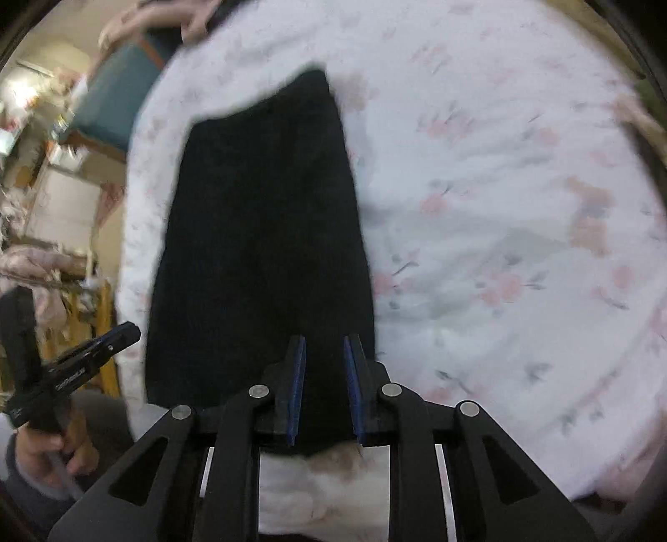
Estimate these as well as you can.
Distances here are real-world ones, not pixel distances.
[request] Compute the norm of the vector from the point at column 149, row 138 to the point at column 427, row 231.
[reply] 48.7 centimeters.
[request] distance from camera to the point at column 149, row 138?
[reply] 33.6 centimeters.
[request] How far does the point at column 204, row 268 lie from the point of view of this shot?
[reply] 21.1 centimeters.
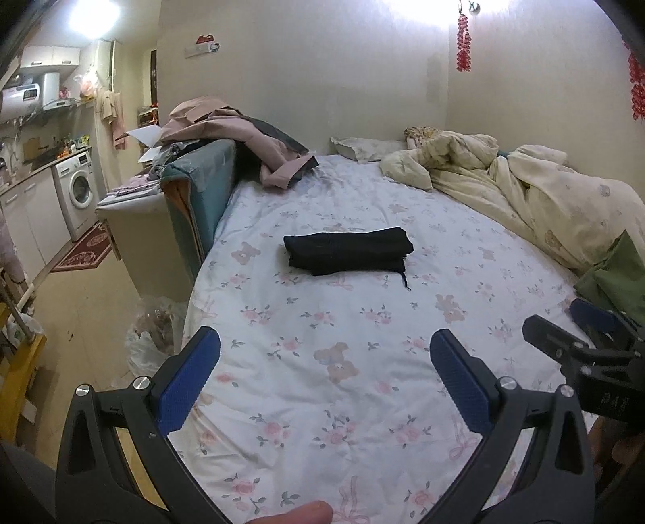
[request] Compute the norm of the vector from the point at column 352, row 371 to the point at column 234, row 323.
[reply] 18.4 centimeters.
[request] distance from camera to the point at column 322, row 177?
[reply] 99.1 centimeters.
[request] How far does the point at column 352, row 371 lie from the point of view of this shot?
[reply] 29.5 centimeters.
